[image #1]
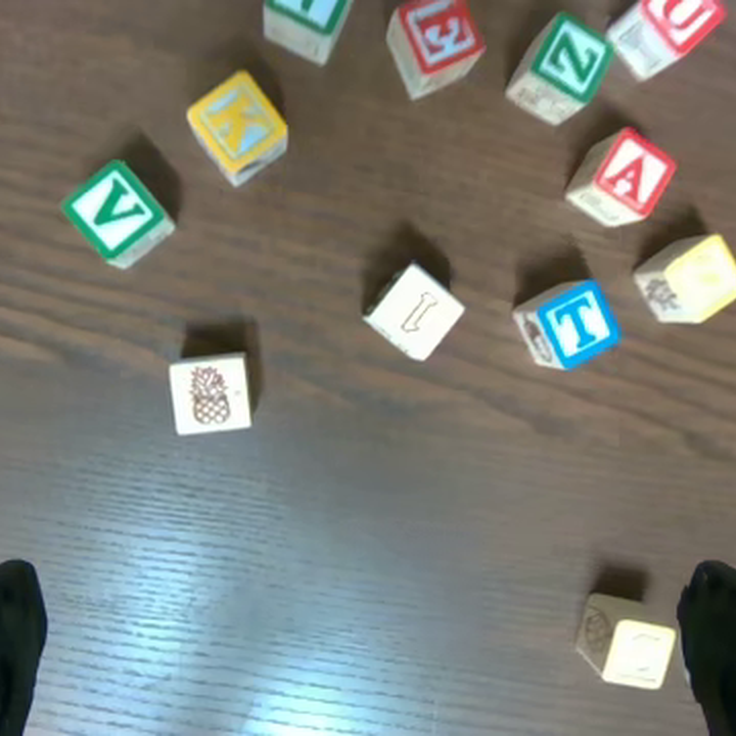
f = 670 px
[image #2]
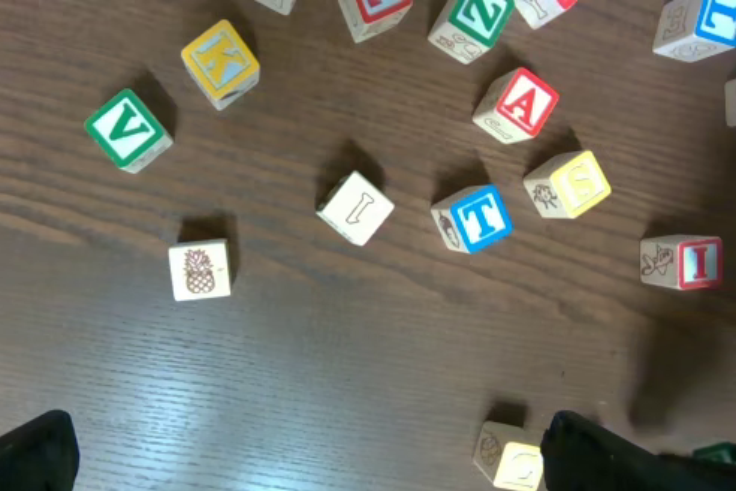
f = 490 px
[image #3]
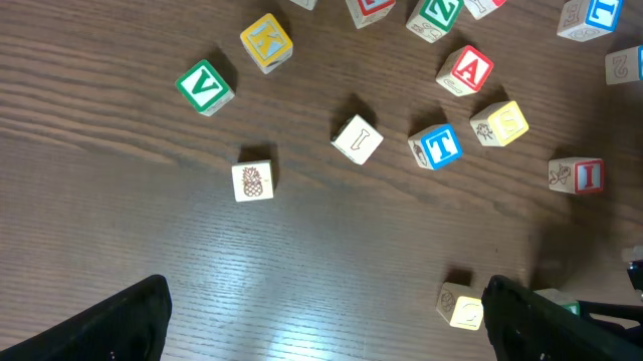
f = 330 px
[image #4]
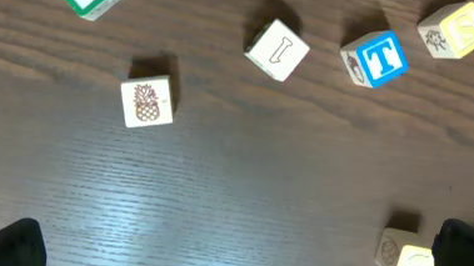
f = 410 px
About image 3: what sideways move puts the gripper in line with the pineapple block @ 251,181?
Roughly 5.7 cm to the left for the pineapple block @ 251,181.
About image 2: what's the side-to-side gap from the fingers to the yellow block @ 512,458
Maybe 12.7 cm to the right.
